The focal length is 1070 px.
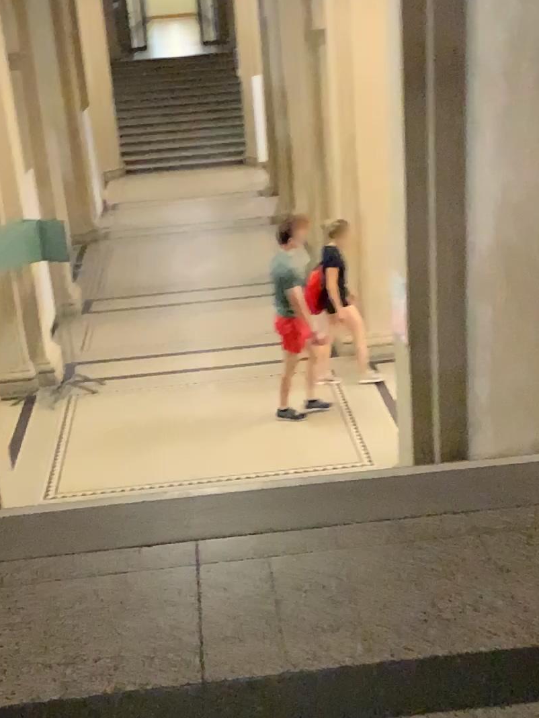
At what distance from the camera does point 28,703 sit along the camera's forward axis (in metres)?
2.45

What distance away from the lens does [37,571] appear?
3.04m

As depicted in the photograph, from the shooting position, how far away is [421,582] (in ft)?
9.31

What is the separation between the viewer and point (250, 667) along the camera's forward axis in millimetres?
2532

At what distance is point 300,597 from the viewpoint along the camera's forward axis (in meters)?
2.81

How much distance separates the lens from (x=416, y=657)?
252cm

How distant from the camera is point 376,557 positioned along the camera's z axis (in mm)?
2981

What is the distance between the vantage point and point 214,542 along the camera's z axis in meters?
3.12
